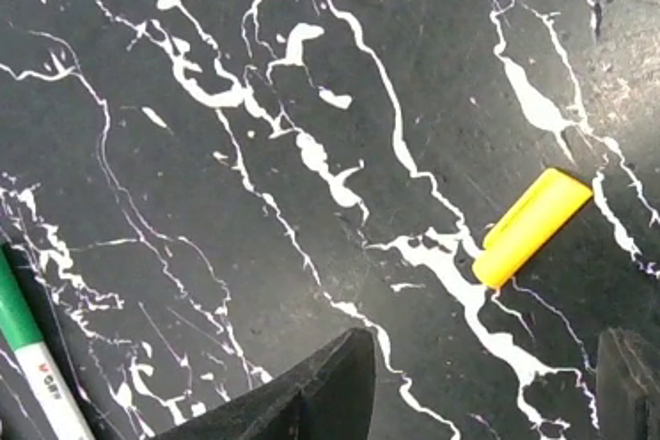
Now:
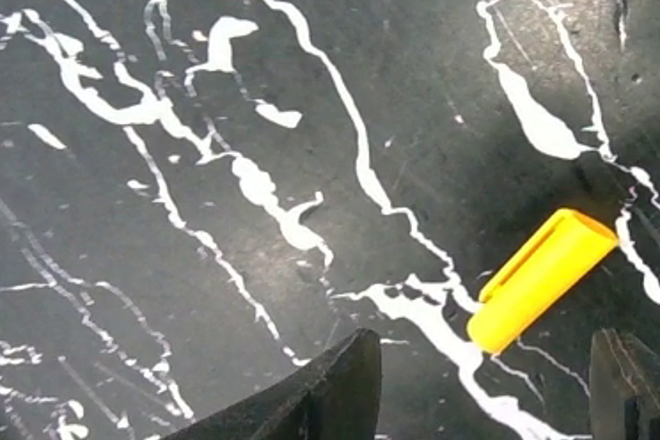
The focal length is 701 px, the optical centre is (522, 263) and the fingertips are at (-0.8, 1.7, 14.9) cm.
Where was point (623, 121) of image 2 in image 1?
[598, 101]
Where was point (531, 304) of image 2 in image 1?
[523, 249]
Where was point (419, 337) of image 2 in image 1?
[434, 281]
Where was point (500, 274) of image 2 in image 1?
[500, 224]
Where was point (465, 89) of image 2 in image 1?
[479, 78]
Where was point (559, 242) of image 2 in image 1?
[547, 196]
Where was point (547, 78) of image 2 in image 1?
[541, 69]
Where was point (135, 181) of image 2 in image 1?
[219, 153]
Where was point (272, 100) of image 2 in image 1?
[330, 87]
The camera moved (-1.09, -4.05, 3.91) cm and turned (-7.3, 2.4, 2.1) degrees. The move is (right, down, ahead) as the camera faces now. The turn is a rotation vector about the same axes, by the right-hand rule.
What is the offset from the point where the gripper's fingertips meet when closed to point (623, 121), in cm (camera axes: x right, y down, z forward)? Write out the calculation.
Match in image 1: (598, 101)
Lens distortion: small
Corrected for the turn = (598, 101) rotated by (7.3, -2.4, -2.1) degrees = (563, 2)
Disparity in y = 2 − 121 = -119 px
Pixels from centre = 2 − 263 = -261 px
Depth = (focal length × move down − pixels from centre × move ahead) / disparity = (701 × (-4.05) − (-261) × 3.91) / (-119) = (-2839.05 − (-1020.51)) / (-119) = -1818.54 / (-119) = 15.3 cm
Right of the camera = (x − centre x) × depth / focal length = (623 − 522) × 15.3 / 701 = 2.2 cm
Down from the camera = (y − centre y) × depth / focal length = (121 − 263) × 15.3 / 701 = -3.1 cm
Offset = (right, down, depth) − fingertips = (2.2, -3.1, 15.3) − (-0.8, 1.7, 14.9) = (3.0, -4.8, 0.4) cm
If I closed now, would that point be between the fingertips? no
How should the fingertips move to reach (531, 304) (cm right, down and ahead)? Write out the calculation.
Match in image 1: (523, 249)
Lens distortion: small
Corrected for the turn = (523, 249) rotated by (7.3, -2.4, -2.1) degrees = (491, 159)
Disparity in y = 159 − 304 = -145 px
Pixels from centre = 159 − 263 = -104 px
Depth = (focal length × move down − pixels from centre × move ahead) / disparity = (701 × (-4.05) − (-104) × 3.91) / (-145) = (-2839.05 − (-406.64)) / (-145) = -2432.41 / (-145) = 16.8 cm
Right of the camera = (x − centre x) × depth / focal length = (531 − 522) × 16.8 / 701 = 0.2 cm
Down from the camera = (y − centre y) × depth / focal length = (304 − 263) × 16.8 / 701 = 1.0 cm
Offset = (right, down, depth) − fingertips = (0.2, 1.0, 16.8) − (-0.8, 1.7, 14.9) = (1.0, -0.7, 1.9) cm
If I closed now, would that point be between the fingertips? no
